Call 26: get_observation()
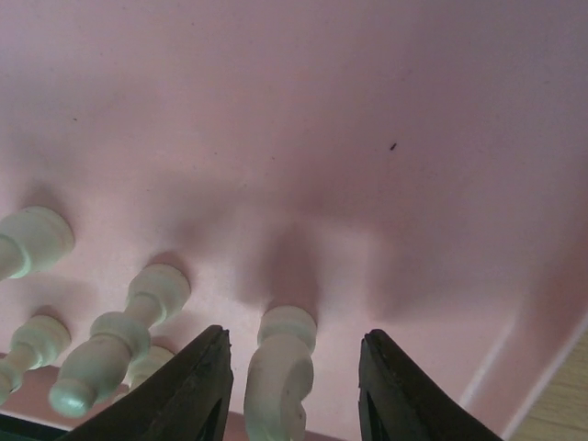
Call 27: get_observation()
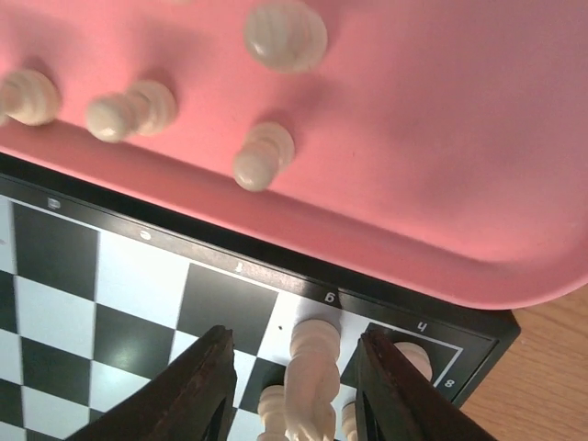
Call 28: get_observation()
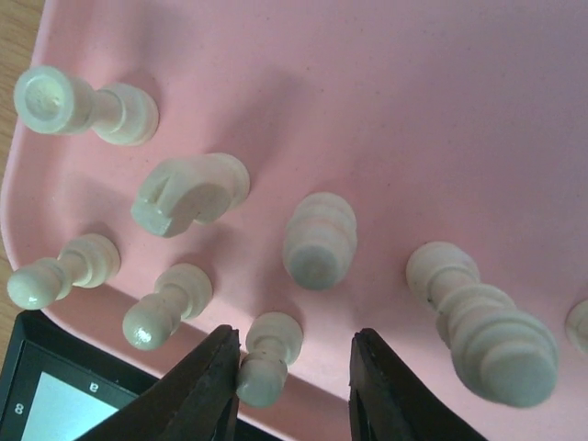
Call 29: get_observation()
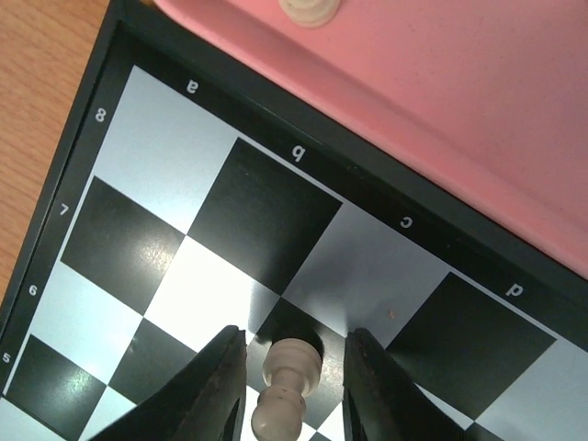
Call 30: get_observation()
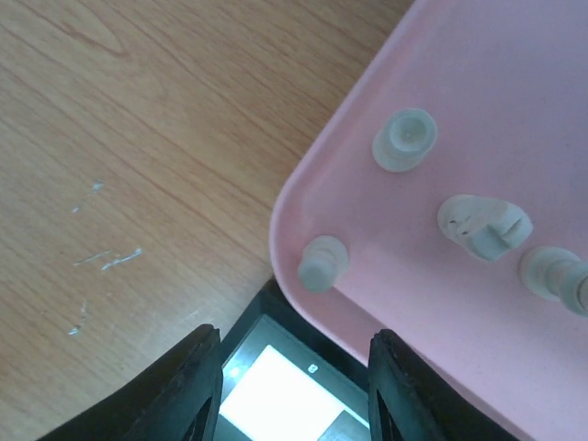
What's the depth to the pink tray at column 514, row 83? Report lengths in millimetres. 113 millimetres.
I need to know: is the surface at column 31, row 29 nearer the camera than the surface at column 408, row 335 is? No
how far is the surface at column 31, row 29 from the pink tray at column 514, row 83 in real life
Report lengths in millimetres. 184 millimetres or so.
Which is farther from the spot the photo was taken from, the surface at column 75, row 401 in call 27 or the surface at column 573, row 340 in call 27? It would be the surface at column 75, row 401 in call 27.
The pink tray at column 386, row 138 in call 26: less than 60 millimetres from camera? No
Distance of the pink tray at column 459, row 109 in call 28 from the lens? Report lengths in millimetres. Roughly 89 millimetres from the viewpoint.
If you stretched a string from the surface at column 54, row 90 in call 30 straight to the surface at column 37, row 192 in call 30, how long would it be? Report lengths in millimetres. Somewhere around 44 millimetres.
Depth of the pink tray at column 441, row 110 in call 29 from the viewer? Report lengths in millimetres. It's roughly 94 millimetres from the lens.
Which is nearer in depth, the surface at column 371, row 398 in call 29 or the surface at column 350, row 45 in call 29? The surface at column 371, row 398 in call 29, by the look of it.
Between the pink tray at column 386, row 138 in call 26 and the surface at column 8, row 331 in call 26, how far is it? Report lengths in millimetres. ~137 millimetres
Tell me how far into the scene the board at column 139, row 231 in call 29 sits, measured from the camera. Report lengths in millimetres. Depth: 103 millimetres.
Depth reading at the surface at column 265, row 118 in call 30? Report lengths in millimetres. 132 millimetres.
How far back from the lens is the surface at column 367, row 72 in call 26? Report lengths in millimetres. Approximately 79 millimetres.
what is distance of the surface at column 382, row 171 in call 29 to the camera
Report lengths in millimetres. Approximately 87 millimetres.
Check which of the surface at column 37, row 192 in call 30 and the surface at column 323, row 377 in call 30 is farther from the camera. The surface at column 37, row 192 in call 30, it's more distant.
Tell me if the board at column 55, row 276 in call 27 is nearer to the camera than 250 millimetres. Yes
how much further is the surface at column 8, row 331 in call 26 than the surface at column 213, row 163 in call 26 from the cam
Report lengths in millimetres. About 31 millimetres further away.
